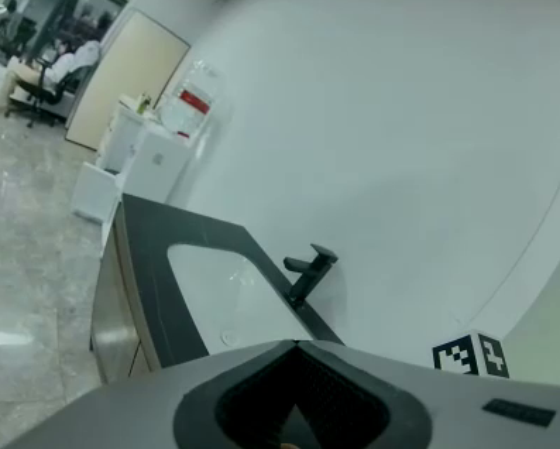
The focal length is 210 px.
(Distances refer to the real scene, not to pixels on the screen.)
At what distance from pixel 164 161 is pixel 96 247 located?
71.7 centimetres

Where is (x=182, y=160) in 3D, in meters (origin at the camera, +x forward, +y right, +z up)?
(1.215, -0.587, 0.391)

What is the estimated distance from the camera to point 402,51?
0.597m

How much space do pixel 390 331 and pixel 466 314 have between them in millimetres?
193

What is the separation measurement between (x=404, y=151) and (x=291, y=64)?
767 millimetres

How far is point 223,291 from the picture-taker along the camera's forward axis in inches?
23.50

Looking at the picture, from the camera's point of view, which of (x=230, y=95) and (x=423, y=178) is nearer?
(x=423, y=178)

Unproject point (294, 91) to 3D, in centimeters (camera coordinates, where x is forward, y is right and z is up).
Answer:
(86.7, 5.7, 59.4)

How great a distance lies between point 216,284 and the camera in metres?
0.585

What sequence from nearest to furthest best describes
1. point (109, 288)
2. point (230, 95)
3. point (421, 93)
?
point (109, 288), point (421, 93), point (230, 95)

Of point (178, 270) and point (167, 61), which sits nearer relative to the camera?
point (178, 270)

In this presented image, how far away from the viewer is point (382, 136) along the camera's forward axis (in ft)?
1.939

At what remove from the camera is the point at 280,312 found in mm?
557

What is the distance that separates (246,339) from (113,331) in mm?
348

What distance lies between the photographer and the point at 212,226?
2.290 ft

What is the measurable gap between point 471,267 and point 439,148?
0.325 metres

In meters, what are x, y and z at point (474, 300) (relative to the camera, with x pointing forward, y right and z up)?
(0.366, 0.452, -0.171)

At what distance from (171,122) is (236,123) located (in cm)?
38.2

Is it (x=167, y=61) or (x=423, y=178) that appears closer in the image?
(x=423, y=178)

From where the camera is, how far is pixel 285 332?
0.523 metres

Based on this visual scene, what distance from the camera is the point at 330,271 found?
60.3 cm

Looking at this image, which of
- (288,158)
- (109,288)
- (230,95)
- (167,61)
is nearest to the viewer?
(109,288)

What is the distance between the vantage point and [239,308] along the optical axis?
0.611 m
